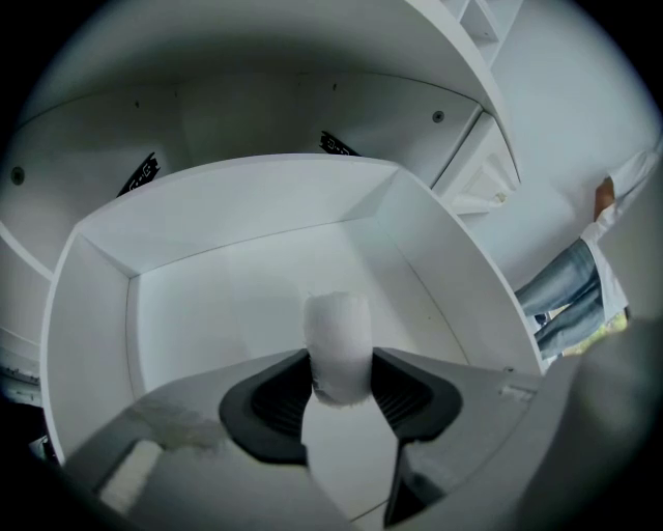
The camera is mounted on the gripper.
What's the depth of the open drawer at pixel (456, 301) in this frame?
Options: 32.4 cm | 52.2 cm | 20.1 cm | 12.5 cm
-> 12.5 cm
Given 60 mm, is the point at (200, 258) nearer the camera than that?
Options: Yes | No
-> No
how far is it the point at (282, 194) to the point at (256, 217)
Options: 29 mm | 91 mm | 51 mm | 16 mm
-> 29 mm
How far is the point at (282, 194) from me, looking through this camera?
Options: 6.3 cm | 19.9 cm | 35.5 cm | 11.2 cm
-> 11.2 cm
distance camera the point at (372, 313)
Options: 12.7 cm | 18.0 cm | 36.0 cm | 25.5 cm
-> 12.7 cm
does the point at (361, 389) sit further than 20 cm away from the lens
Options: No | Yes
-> No
